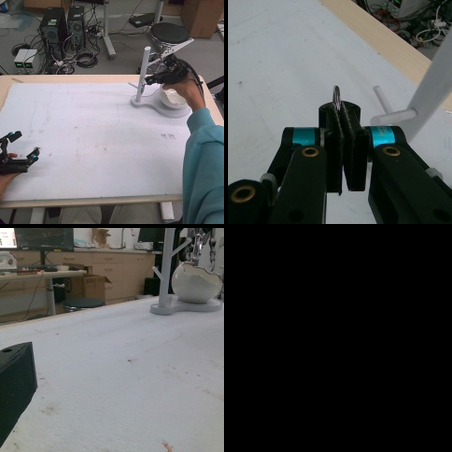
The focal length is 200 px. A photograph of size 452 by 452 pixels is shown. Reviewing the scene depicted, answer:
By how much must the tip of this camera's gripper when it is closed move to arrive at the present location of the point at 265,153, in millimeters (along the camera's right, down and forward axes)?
(-105, 53, 175)

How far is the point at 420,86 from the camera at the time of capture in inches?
5.80

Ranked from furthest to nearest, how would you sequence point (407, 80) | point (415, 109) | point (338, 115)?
point (407, 80) → point (415, 109) → point (338, 115)

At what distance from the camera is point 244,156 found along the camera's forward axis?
285mm

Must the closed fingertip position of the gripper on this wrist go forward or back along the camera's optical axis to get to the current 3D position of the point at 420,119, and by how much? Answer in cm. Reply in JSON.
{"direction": "forward", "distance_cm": 5.5}

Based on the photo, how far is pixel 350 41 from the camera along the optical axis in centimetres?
40.1

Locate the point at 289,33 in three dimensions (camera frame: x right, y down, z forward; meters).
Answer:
(-0.106, -0.166, 0.417)

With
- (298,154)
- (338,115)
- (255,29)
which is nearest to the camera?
(298,154)

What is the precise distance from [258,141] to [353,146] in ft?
0.822

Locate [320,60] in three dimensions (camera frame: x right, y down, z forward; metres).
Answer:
(-0.038, -0.097, 0.378)

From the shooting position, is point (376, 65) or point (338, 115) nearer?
point (338, 115)

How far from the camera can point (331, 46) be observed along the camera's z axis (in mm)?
396

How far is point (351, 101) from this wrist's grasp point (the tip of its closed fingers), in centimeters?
22.2

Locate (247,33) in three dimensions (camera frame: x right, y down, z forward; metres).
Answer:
(-0.202, -0.172, 0.419)

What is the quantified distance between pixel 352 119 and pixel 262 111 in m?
0.263

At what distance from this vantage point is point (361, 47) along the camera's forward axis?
393mm

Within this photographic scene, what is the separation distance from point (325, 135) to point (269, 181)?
3.0 cm

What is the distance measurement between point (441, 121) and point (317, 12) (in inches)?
13.27

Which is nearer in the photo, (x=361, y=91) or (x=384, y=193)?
(x=384, y=193)

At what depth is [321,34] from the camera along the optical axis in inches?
16.20

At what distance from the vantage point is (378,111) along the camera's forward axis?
32.4 cm

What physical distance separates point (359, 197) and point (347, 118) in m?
0.196

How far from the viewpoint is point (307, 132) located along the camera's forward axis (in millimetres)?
91

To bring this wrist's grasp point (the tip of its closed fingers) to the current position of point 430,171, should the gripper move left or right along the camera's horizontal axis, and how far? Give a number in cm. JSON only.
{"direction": "right", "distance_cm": 3.5}

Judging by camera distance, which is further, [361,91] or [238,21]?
[238,21]

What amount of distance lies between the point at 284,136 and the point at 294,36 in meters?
0.370

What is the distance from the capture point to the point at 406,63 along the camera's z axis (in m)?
0.395
